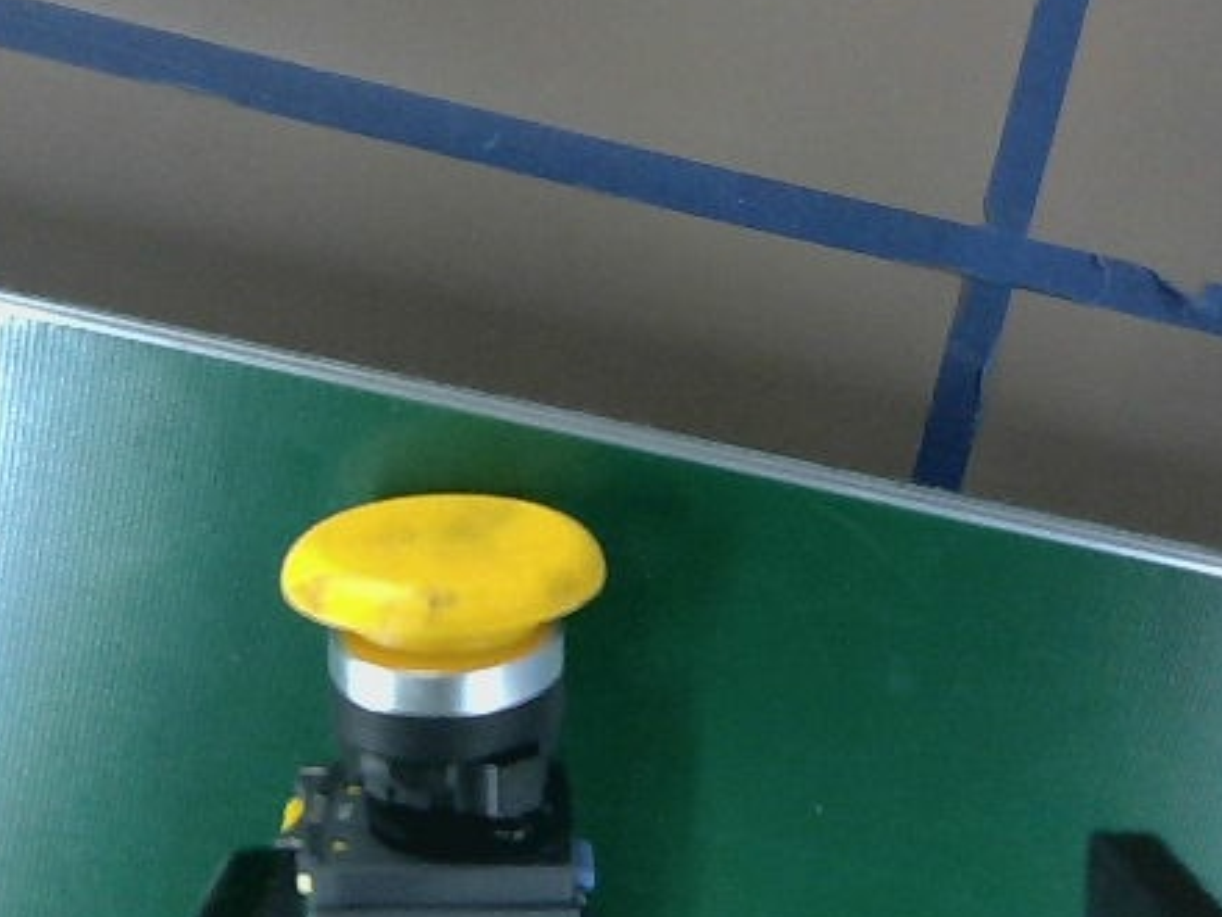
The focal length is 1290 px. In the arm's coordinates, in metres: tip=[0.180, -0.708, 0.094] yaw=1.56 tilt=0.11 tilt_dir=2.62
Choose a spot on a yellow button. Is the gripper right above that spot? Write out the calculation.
Yellow button: pixel (437, 579)
Where the gripper would land: (663, 799)
Error right in the image ≈ -0.030 m
Error up in the image ≈ 0.036 m
Image right, in the arm's axes = (cos(yaw), sin(yaw)) = (cos(1.56), sin(1.56)) = (0.011, 1.000)
Image up, in the arm's axes = (-sin(yaw), cos(yaw)) = (-1.000, 0.011)
Move = error right * image right + error up * image up = -0.030 * (0.011, 1.000) + 0.036 * (-1.000, 0.011) = (-0.036, -0.030) m
Target = tip + move = (0.180, -0.708) + (-0.036, -0.030) = (0.144, -0.738) m
Distance to move = sqrt((-0.036)^2 + (-0.030)^2) = 0.047 m
Lined up (within 0.02 m)? 0.047 >= 0.02, so no
